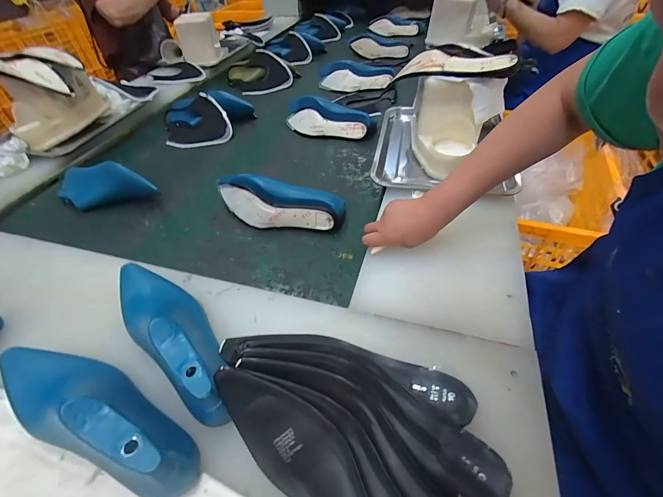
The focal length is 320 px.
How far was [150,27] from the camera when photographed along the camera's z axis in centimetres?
152.6

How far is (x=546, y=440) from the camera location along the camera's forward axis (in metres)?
0.337

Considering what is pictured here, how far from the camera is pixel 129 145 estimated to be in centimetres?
98.1

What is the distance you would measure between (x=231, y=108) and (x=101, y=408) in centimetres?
96.5

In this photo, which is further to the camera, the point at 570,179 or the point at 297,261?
the point at 570,179

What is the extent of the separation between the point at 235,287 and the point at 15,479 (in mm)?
304

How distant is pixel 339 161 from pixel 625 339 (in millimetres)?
696

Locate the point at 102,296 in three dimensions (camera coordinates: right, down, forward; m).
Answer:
(-0.374, 0.079, 0.516)

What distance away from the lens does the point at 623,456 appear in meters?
0.307

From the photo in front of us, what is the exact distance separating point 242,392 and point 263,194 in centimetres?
41.1

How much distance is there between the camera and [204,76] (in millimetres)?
1331

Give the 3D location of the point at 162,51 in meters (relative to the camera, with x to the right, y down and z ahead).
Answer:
(-0.736, -0.859, 1.381)

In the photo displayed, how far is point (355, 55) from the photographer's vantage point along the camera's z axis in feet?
4.982

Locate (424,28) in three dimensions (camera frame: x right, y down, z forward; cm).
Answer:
(50.6, -119.6, 171.9)

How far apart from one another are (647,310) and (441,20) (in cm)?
145.5

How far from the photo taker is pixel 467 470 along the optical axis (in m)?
0.291

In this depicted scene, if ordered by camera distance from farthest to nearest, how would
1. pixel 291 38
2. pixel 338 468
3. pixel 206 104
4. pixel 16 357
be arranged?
pixel 291 38
pixel 206 104
pixel 16 357
pixel 338 468

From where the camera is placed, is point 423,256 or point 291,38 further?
point 291,38

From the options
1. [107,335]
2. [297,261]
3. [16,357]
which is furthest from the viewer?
[297,261]

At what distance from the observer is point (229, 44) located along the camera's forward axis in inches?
67.55

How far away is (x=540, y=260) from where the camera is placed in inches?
32.01

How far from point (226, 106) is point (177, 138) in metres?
0.187

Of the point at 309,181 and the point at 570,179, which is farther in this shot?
the point at 570,179
